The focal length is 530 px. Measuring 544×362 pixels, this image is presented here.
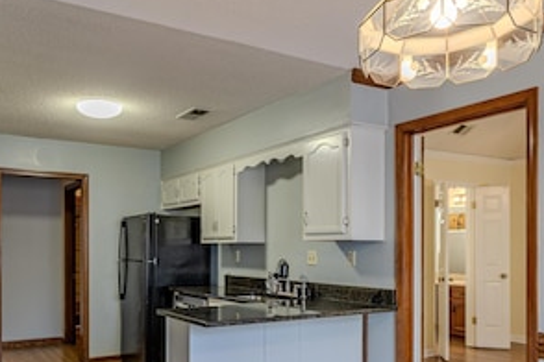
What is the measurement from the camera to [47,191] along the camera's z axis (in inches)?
262

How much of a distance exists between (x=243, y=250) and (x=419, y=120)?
228 cm

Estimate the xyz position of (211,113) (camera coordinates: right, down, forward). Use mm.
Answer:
(-544, -562, 4666)

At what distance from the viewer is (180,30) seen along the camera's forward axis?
2.95 metres

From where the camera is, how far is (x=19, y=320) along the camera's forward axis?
20.2 feet

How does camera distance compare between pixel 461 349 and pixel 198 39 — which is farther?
pixel 461 349

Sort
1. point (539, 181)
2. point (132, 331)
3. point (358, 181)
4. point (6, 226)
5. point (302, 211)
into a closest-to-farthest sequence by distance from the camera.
point (539, 181)
point (358, 181)
point (302, 211)
point (132, 331)
point (6, 226)

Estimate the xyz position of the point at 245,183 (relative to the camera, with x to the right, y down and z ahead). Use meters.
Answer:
(-0.27, 0.05, 4.90)

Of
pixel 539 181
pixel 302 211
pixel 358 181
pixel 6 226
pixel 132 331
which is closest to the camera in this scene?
pixel 539 181

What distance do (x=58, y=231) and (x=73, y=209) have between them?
37 cm

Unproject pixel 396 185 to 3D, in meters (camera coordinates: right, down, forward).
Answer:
(0.83, 0.05, 3.73)

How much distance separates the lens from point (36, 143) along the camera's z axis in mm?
5372

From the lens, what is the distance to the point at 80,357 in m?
5.49

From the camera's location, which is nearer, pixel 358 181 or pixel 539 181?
pixel 539 181

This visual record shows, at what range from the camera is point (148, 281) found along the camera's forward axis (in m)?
5.05

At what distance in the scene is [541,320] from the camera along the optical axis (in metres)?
2.83

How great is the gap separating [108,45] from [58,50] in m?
0.32

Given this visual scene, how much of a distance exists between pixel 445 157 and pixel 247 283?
3427mm

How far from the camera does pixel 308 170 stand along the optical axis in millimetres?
4044

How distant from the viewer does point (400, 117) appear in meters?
3.78

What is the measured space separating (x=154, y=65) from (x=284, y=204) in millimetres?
1823

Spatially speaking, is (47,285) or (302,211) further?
(47,285)

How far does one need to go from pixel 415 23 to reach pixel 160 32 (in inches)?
61.2
